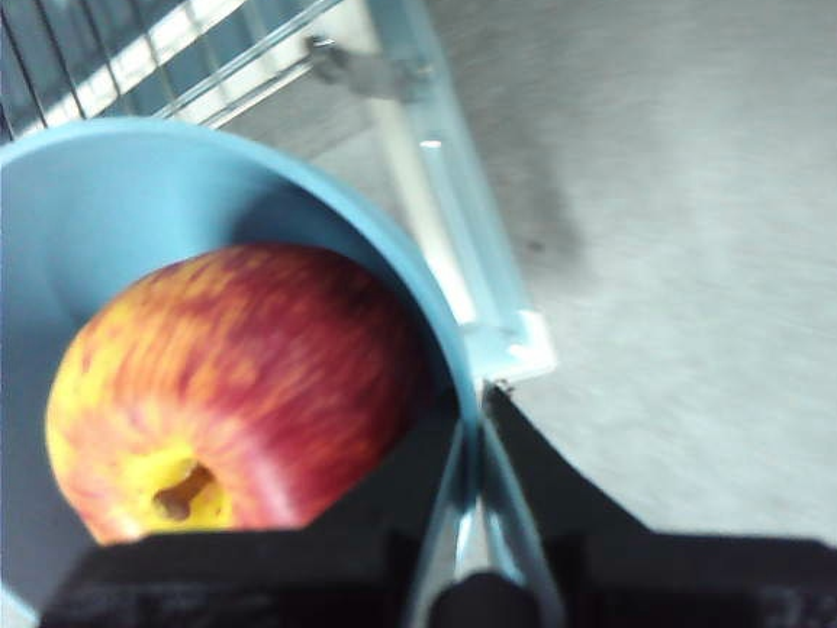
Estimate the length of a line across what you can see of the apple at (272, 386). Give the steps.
True size ≈ 6.9 cm
Opposite edges: (47, 405), (420, 374)
Size in pixels = sqrt((420 - 47)^2 + (405 - 374)^2) = 374 px
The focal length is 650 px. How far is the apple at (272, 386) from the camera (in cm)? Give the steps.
Depth = focal length * true size / size in pixels = 650 * 6.9 / 374 = 12.0 cm
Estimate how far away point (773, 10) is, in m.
0.213
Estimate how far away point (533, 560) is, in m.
0.077
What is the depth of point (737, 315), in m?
0.234
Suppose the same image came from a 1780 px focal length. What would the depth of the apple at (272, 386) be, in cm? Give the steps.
Depth = focal length * true size / size in pixels = 1780 * 6.9 / 374 = 32.8 cm
